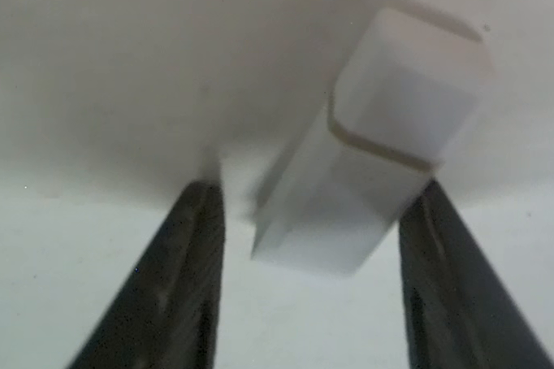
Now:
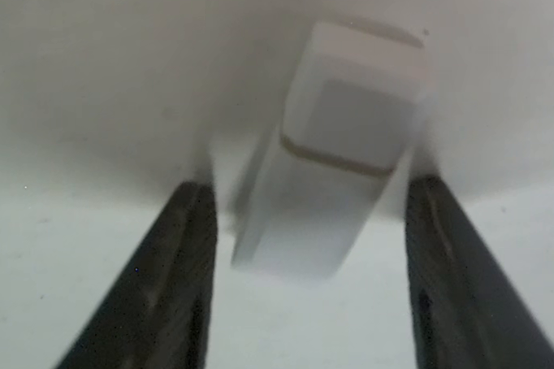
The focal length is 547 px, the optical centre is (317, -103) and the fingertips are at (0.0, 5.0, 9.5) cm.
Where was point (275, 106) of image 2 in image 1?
[322, 93]
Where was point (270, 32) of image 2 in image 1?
[327, 18]
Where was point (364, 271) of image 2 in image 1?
[382, 268]
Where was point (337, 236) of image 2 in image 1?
[372, 229]
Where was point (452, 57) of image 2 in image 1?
[506, 54]
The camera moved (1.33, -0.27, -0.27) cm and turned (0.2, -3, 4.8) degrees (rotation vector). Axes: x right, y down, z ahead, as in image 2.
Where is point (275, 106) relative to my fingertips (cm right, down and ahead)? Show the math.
In image 1: (322, 93)
Lens distortion: small
With the camera's turn undone = (322, 93) rotated by (-0.2, 3, -4.8) degrees = (367, 93)
Parallax in x = 367 - 275 = 92 px
Pixels from centre = 367 - 317 = 50 px
Depth = (focal length · move right - pixels from centre · move ahead) / parallax = (547 · 1.33 - 50 · (-0.27)) / 92 = (727.51 - (-13.5)) / 92 = 741.01 / 92 = 8.1 cm
Right of the camera ≈ -0.6 cm
Down from the camera ≈ 2.9 cm
From the fingertips = (right, down, depth) - fingertips = (-0.6, 2.9, 8.1) - (0.0, 5.0, 9.5) = (-0.6, -2.1, -1.4) cm
Between the fingers? no
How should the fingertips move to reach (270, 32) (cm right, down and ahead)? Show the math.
In image 1: (327, 18)
Lens distortion: small
With the camera's turn undone = (327, 18) rotated by (-0.2, 3, -4.8) degrees = (366, 18)
Parallax in x = 366 - 270 = 96 px
Pixels from centre = 366 - 317 = 49 px
Depth = (focal length · move right - pixels from centre · move ahead) / parallax = (547 · 1.33 - 49 · (-0.27)) / 96 = (727.51 - (-13.23)) / 96 = 740.74 / 96 = 7.7 cm
Right of the camera = (x - centre x) · depth / focal length = (270 - 317) · 7.7 / 547 = -0.7 cm
Down from the camera = (y - centre y) · depth / focal length = (32 - (-103)) · 7.7 / 547 = 1.9 cm
From the fingertips = (right, down, depth) - fingertips = (-0.7, 1.9, 7.7) - (0.0, 5.0, 9.5) = (-0.7, -3.1, -1.8) cm
Between the fingers? no
